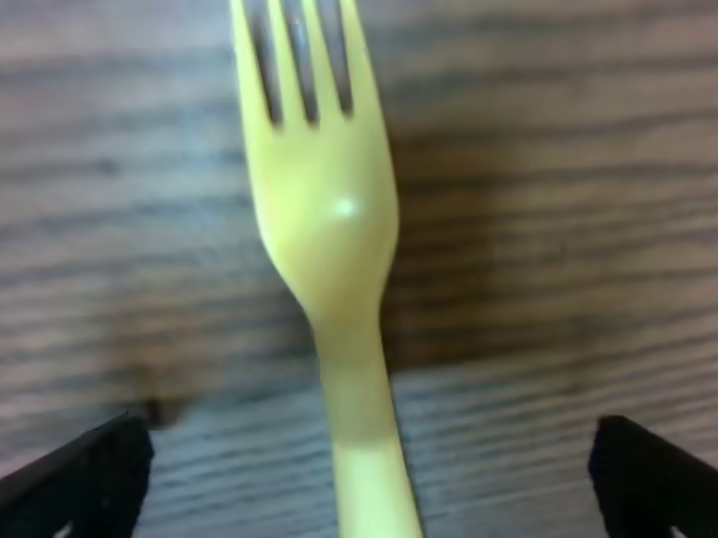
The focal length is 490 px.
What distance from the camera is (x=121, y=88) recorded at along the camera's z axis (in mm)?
84

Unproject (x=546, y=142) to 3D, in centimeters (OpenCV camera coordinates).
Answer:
(3.6, -2.4, 9.2)

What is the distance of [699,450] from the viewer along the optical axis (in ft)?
0.380

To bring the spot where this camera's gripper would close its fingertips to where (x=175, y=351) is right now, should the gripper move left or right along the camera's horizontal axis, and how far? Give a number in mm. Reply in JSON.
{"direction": "left", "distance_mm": 38}

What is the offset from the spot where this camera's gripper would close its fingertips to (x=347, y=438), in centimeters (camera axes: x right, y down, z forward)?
(-0.3, -0.1, 0.1)

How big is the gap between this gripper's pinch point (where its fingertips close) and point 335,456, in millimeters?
8

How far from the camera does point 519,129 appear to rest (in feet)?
0.299

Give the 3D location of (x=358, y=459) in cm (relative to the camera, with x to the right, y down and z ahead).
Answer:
(0.0, 3.8, 9.7)

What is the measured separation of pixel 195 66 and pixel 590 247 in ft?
0.273

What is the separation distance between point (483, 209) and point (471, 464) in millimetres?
59

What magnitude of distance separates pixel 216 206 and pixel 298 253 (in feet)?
0.062

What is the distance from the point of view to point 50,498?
0.224 ft

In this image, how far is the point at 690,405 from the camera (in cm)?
11.2

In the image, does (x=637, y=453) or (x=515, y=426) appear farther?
(x=515, y=426)

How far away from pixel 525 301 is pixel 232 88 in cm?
7.1

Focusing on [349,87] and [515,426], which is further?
[515,426]

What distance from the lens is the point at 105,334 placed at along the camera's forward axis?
9.7 centimetres

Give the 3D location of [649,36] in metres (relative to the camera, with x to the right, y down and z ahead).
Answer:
(0.054, -0.043, 0.088)

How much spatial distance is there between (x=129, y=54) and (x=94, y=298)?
4.6cm

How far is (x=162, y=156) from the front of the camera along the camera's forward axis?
0.088m

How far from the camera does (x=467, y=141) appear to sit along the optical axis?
91 millimetres

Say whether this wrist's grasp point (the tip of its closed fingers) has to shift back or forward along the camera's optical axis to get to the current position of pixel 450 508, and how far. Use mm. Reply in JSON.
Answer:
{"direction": "forward", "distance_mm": 20}

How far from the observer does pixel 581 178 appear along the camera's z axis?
95 millimetres

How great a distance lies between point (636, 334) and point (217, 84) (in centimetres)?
10.0
